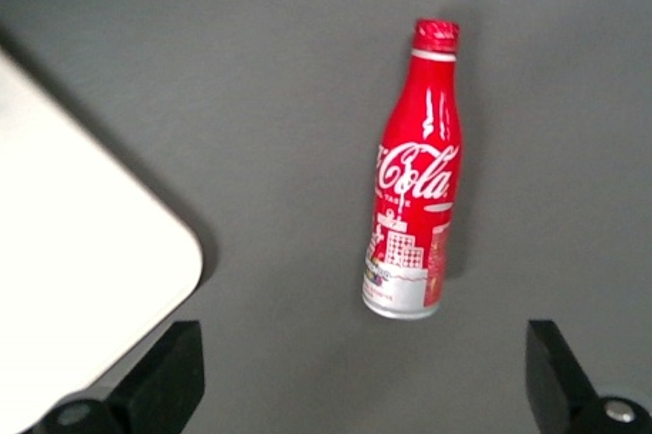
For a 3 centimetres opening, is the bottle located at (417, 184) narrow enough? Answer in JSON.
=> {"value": false}
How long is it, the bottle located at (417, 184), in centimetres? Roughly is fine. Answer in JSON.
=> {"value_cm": 18}
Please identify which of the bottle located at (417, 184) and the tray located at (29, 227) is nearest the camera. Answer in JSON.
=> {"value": "bottle"}
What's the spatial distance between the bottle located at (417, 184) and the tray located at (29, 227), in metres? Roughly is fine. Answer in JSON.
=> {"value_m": 0.27}
